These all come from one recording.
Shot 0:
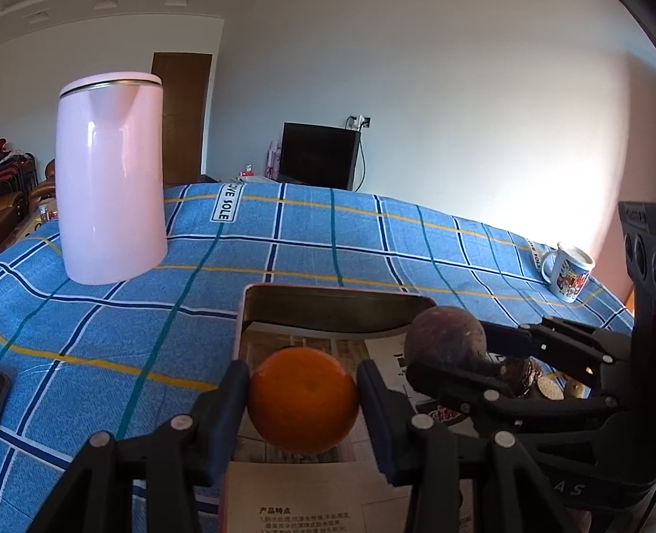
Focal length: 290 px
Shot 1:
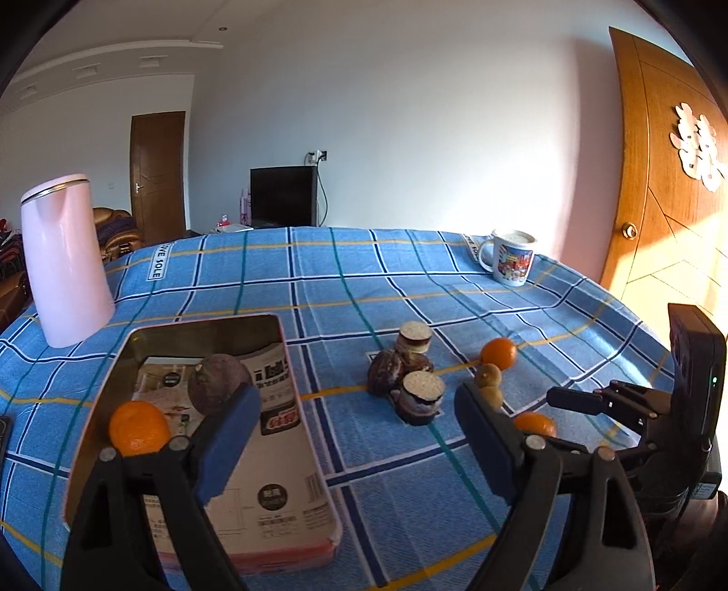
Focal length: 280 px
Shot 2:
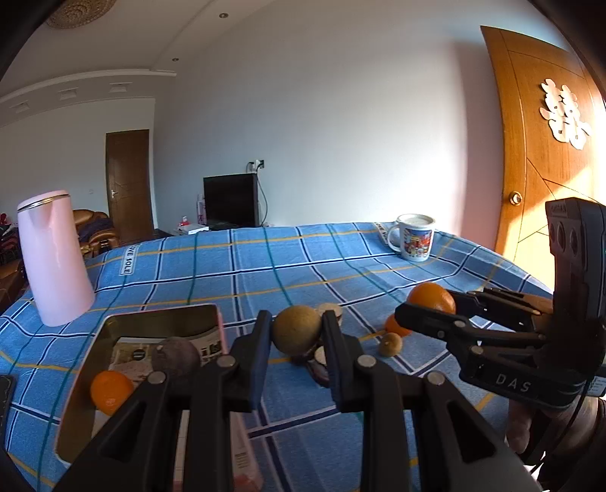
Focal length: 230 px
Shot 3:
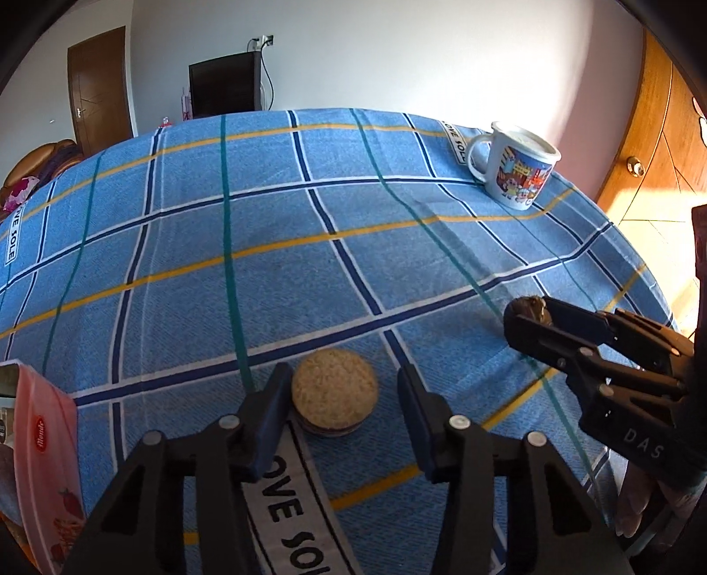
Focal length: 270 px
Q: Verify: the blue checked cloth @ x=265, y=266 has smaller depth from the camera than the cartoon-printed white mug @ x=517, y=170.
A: Yes.
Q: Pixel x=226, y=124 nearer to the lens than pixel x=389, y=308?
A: No.
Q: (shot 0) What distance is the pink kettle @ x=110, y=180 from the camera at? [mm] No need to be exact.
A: It's 206 mm away.
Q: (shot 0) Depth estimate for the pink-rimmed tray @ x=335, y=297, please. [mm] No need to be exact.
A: 215 mm or so.
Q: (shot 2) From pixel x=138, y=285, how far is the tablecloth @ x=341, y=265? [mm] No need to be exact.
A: 411 mm
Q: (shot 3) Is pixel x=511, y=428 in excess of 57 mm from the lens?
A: Yes.
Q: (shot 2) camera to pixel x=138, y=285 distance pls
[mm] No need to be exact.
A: Its depth is about 367 mm.
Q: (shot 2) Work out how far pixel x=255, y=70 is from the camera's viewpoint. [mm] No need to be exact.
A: Maybe 1490 mm.
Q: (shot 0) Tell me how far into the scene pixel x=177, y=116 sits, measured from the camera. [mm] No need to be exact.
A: Roughly 3315 mm.
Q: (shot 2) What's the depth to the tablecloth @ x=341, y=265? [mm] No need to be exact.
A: It's 475 mm away.
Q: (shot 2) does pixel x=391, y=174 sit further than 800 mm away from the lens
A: Yes.
